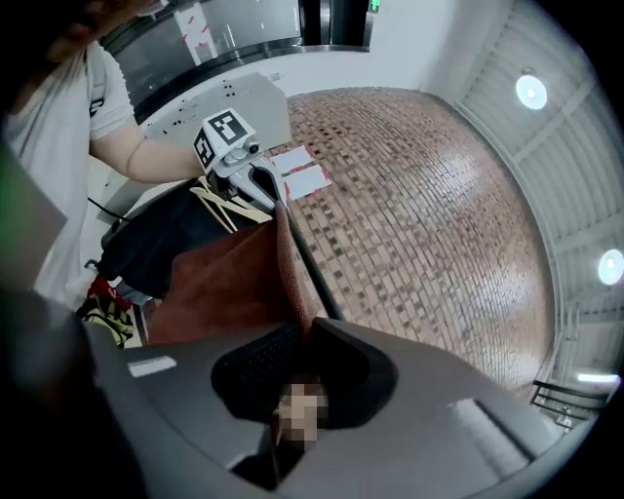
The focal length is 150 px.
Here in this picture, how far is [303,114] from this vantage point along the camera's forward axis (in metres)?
1.220

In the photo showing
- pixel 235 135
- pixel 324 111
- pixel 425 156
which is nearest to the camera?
pixel 235 135

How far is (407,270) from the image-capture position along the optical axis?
0.814m

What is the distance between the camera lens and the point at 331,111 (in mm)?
1230

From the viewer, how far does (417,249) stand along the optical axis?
845mm

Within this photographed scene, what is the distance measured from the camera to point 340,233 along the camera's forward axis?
2.901ft

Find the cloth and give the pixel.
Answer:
[229, 284]

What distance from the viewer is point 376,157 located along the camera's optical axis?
1.043 metres

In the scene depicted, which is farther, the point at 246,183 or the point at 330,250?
the point at 330,250

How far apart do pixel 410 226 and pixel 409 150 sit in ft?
2.673

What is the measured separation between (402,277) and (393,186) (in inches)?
25.90

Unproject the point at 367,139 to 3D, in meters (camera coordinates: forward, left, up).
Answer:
(1.101, -0.498, 0.962)

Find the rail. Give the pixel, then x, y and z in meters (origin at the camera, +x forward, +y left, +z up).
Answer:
(314,278), at (0.293, -0.006, -0.063)

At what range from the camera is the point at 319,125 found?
3.806 ft

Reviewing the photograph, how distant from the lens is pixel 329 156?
1.045 meters

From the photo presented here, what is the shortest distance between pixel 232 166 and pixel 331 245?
28.43 inches

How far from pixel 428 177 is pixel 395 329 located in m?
1.223

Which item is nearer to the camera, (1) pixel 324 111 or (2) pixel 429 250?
(2) pixel 429 250

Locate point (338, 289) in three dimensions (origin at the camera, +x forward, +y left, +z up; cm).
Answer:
(80.0, -15.4, -24.1)
